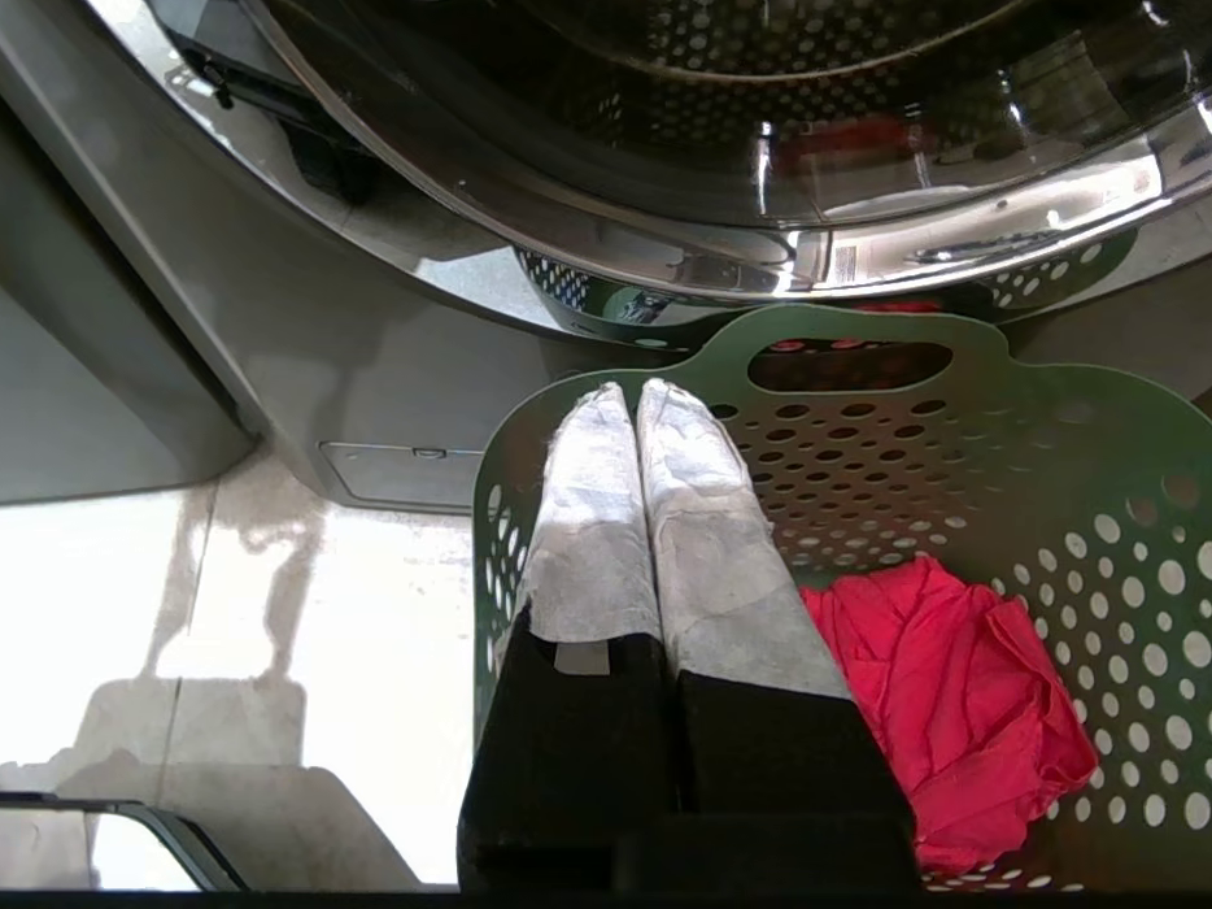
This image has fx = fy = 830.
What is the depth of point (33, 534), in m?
0.738
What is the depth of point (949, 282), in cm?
38.6
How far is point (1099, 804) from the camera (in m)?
0.461
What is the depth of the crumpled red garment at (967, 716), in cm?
52.7
